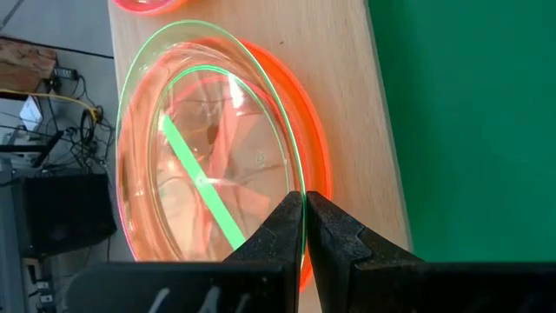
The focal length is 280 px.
By how much should the gripper move forward to bring its tips level with the green-rimmed translucent plate located at (208, 174) (millimeters)? 46
Determine the left-right offset of the green-rimmed translucent plate located at (208, 174) from the fingertips. Measure in millimeters. Positive means right. -49
